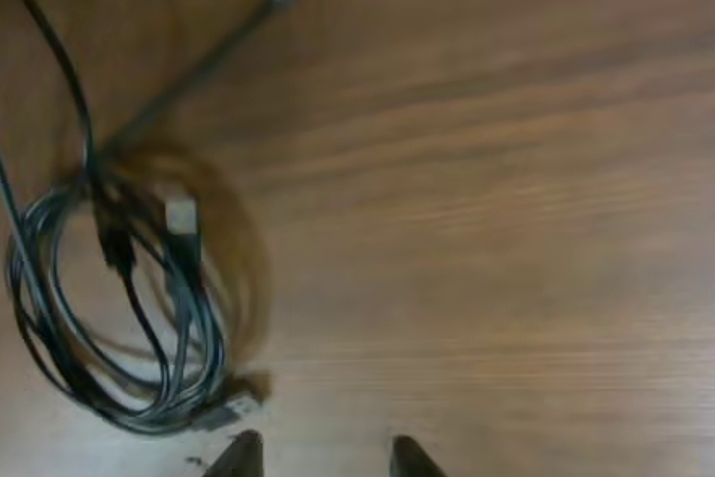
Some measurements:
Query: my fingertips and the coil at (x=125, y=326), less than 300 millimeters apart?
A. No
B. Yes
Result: B
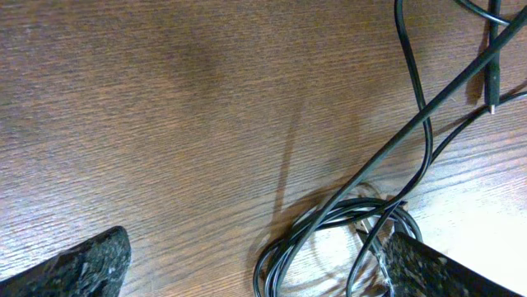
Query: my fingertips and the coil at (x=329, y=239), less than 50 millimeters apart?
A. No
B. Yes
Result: A
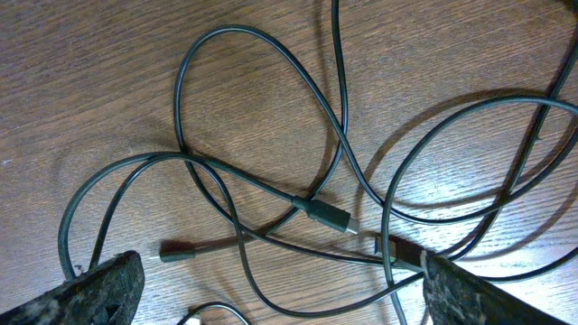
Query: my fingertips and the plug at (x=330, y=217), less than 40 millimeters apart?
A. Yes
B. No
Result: B
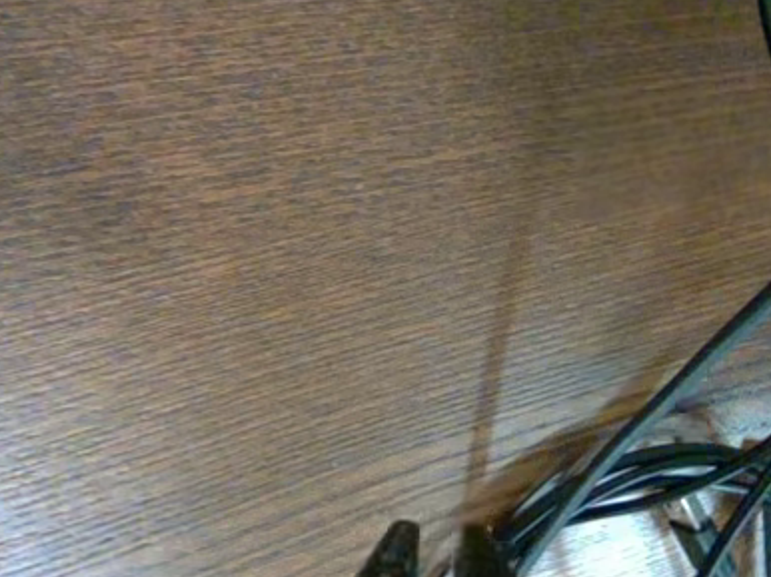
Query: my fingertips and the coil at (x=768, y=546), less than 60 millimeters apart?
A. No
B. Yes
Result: A
